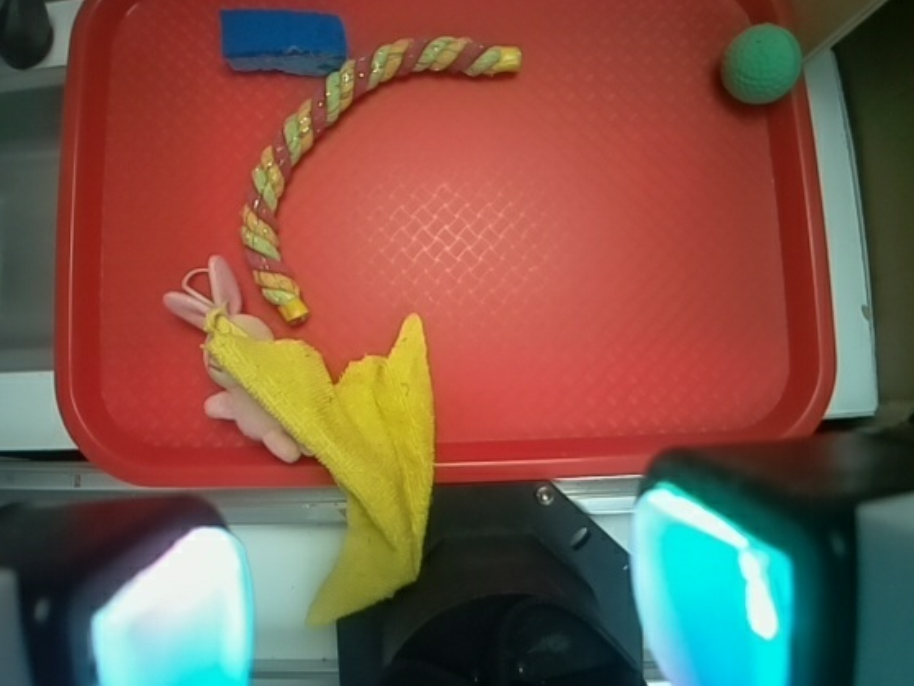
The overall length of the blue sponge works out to 67 mm.
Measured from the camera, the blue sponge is 281 mm away.
